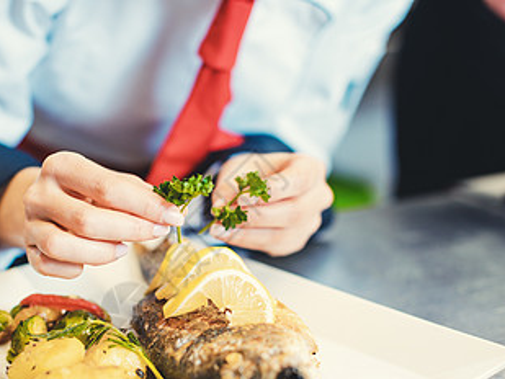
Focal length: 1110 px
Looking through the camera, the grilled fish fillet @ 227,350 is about 67.6 cm away.
